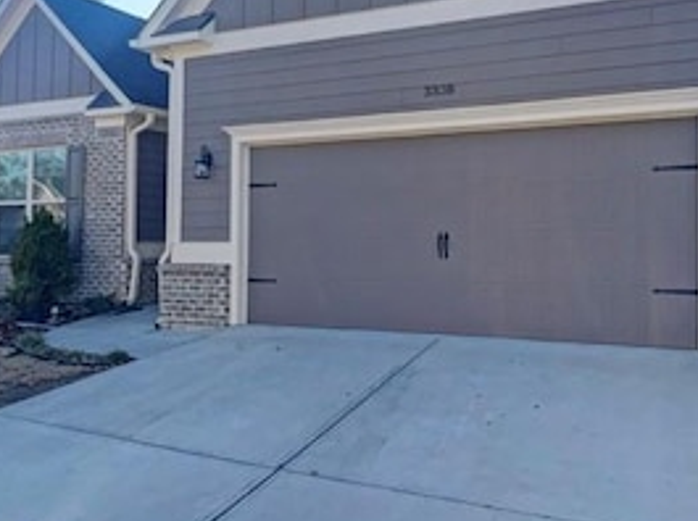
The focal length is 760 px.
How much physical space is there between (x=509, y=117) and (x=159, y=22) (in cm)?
454

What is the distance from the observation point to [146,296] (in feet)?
38.7

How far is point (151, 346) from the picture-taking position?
325 inches

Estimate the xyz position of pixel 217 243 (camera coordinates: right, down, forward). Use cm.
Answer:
(-153, -24, 890)

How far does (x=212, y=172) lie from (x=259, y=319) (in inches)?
70.6

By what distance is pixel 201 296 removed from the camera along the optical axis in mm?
9018

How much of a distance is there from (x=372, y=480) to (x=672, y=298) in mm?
3678

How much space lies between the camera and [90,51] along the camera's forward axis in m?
12.0

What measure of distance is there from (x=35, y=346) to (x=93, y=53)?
17.8 feet

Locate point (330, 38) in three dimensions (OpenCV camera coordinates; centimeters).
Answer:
(-20, -247, 812)

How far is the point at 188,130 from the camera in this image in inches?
357

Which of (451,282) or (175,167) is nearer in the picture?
(451,282)

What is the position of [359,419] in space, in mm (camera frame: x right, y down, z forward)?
(75, 1059, 5426)

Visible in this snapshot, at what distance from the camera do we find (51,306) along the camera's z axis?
11.1 m

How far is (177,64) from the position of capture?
9.11m

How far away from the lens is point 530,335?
7.36 metres

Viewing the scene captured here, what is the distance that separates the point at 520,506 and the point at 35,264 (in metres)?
8.90

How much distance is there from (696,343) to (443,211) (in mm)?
2580

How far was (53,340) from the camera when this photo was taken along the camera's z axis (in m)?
9.14
